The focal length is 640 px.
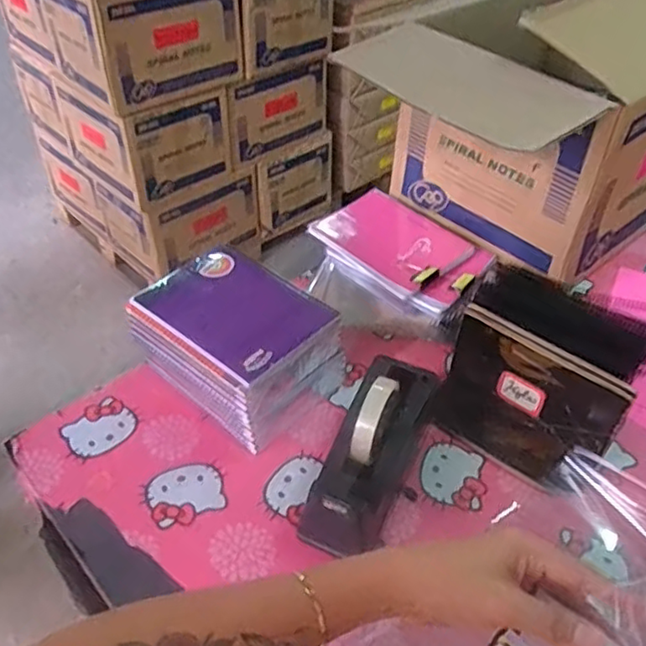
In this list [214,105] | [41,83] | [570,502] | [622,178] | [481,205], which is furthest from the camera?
[41,83]

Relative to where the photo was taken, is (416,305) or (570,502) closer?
(570,502)

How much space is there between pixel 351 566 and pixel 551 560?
0.423 ft

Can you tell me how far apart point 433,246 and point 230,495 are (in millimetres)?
544

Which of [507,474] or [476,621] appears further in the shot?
[507,474]

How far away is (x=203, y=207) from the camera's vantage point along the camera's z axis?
2244 millimetres

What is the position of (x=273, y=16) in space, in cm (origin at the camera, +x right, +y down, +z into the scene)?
(-15.6, -95.7, 200.7)

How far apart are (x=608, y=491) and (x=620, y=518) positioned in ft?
0.11

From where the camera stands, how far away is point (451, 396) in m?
0.78

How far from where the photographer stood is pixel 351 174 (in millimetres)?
2673

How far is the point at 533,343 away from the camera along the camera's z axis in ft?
2.37

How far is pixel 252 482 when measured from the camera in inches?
28.17

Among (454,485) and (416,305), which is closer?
(454,485)

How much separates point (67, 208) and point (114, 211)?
1.670ft

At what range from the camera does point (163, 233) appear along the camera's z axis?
86.25 inches

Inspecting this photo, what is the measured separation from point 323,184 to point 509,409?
6.396 ft

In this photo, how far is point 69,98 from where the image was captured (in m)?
2.15

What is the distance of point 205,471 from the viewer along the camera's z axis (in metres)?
0.73

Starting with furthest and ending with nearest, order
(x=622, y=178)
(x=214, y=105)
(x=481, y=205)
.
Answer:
(x=214, y=105) > (x=481, y=205) > (x=622, y=178)

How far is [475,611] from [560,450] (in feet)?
1.26

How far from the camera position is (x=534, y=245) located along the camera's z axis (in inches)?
37.20

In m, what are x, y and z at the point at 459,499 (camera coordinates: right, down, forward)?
(0.149, 0.193, 0.705)

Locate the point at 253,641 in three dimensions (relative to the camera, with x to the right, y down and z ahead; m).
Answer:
(-0.042, 0.195, 0.394)
